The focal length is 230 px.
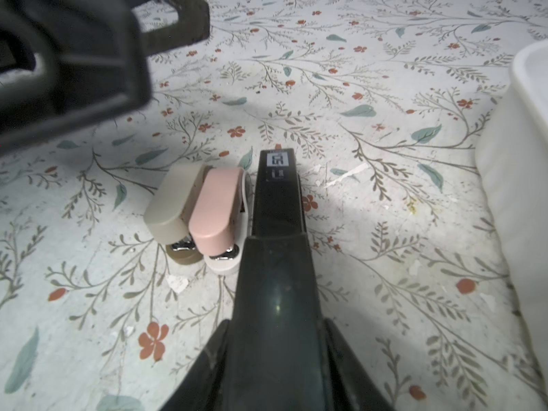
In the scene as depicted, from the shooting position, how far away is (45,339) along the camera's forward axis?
0.14 m

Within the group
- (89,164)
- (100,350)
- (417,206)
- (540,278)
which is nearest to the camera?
(540,278)

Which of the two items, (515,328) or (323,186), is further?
(323,186)

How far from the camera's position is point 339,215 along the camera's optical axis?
16.1 centimetres

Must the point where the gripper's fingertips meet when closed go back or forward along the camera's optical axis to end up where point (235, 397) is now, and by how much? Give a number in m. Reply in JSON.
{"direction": "back", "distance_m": 0.037}

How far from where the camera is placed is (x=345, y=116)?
0.22 metres

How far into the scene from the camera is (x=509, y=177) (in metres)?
0.13

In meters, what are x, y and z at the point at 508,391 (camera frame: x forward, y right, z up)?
(0.103, 0.105, -0.077)

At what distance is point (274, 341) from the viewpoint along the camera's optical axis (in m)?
0.06

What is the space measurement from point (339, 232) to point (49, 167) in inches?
10.79

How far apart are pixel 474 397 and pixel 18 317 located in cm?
25.3

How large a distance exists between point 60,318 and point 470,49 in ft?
1.46

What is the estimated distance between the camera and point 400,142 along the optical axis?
19.3 cm

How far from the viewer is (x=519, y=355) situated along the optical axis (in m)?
0.11

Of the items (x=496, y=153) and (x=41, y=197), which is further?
(x=41, y=197)

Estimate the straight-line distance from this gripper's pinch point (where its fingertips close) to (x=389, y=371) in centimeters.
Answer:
6.3

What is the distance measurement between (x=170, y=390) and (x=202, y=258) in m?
0.07

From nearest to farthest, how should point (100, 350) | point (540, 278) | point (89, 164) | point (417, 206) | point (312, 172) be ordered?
point (540, 278)
point (100, 350)
point (417, 206)
point (312, 172)
point (89, 164)

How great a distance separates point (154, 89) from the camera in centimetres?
28.7

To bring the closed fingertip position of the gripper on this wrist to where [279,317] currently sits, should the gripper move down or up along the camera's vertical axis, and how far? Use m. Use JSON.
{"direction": "up", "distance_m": 0.018}

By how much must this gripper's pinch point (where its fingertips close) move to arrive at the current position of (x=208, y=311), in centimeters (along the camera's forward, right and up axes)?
(4.1, -3.8, -1.0)

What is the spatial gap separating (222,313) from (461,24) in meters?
0.43

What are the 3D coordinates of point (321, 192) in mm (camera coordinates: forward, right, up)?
(174, 36, 10)

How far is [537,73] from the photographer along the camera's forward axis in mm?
141

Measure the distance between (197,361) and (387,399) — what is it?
92 mm

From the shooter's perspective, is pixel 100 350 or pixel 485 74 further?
pixel 485 74

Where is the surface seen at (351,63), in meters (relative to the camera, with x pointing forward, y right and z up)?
(0.271, 0.094, 0.159)
